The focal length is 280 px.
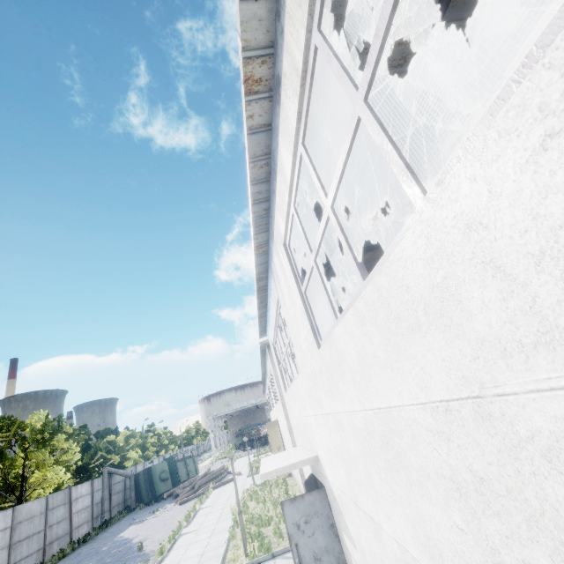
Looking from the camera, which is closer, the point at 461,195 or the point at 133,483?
the point at 461,195

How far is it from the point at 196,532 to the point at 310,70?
2012 cm

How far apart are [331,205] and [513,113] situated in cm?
197

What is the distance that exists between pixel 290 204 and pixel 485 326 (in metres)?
3.53

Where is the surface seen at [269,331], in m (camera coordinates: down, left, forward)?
(2.25, 0.58, 12.76)

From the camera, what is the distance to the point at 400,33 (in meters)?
3.80

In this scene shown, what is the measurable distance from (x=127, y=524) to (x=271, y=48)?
3115cm

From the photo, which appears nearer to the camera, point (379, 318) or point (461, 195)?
point (461, 195)

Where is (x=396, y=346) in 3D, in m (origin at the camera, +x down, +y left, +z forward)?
(0.50, -0.88, 2.17)

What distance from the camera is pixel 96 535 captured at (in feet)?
70.8

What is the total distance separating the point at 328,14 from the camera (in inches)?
94.6

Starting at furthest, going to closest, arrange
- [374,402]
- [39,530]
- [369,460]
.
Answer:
[39,530] → [369,460] → [374,402]

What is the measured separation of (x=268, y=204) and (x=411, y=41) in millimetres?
3285

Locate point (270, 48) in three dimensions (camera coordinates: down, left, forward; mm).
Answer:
(-2782, 141, 3354)

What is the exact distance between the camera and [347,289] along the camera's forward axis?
13.1 metres

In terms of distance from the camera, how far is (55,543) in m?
19.4

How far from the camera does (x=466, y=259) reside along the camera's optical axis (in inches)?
53.1

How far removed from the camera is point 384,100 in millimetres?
4648

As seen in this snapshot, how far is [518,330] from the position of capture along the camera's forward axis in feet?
3.85

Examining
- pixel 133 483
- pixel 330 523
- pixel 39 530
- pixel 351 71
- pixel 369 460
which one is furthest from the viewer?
pixel 133 483

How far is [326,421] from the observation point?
17.1 ft

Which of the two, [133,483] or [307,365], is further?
[133,483]

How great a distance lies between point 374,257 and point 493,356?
9.93 meters
